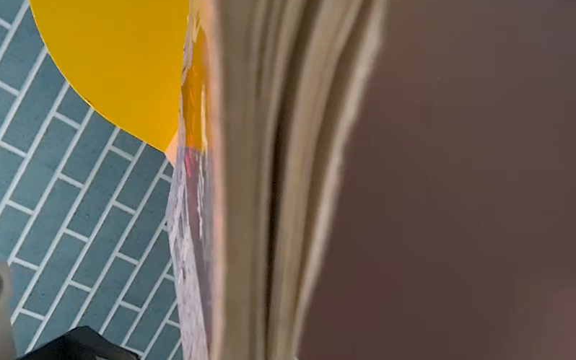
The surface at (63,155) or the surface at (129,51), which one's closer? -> the surface at (129,51)
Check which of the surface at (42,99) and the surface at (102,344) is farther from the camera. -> the surface at (42,99)
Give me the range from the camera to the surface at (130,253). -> about 686mm
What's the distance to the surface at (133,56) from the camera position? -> about 277mm
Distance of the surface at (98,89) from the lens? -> about 275mm
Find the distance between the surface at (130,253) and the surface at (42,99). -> about 238mm
